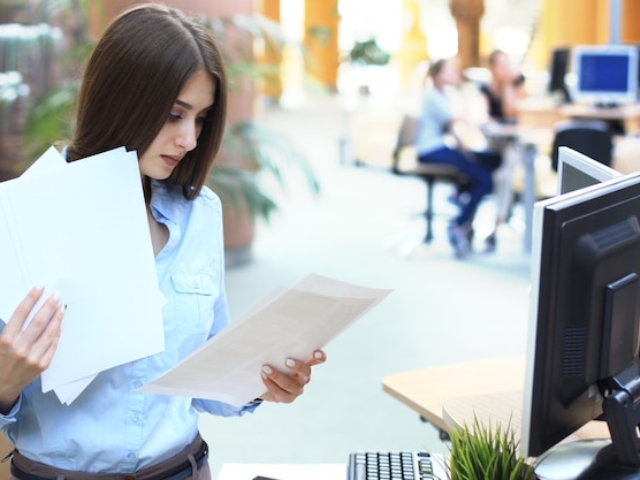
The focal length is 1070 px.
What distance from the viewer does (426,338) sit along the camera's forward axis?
5388mm

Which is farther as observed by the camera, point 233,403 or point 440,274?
point 440,274

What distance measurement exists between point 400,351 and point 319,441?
4.09 feet

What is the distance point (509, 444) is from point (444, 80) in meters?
6.48

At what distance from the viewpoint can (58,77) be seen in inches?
297

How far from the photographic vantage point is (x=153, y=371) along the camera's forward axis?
170cm

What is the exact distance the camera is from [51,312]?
1.43 metres

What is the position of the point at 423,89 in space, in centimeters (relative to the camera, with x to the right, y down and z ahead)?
(79, -115, 819)

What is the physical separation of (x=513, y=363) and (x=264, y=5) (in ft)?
59.1

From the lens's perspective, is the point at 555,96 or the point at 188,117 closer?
the point at 188,117

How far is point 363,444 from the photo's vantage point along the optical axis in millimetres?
3986

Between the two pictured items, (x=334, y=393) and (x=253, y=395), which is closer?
(x=253, y=395)

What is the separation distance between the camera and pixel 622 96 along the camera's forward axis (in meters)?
9.31

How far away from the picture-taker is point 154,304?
1620 millimetres

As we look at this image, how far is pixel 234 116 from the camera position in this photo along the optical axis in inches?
255

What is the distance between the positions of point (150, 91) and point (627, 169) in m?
4.09

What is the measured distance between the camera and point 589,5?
15006 millimetres

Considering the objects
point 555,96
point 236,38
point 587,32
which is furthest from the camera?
point 587,32

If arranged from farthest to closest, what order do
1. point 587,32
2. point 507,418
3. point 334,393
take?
point 587,32, point 334,393, point 507,418

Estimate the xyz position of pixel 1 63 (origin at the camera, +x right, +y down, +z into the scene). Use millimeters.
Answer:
(-1560, -863, 5227)

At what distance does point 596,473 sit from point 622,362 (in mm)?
178

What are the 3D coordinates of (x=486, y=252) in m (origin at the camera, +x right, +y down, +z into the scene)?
(1.19, 0.09, 7.63)

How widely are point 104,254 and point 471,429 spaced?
29.4 inches
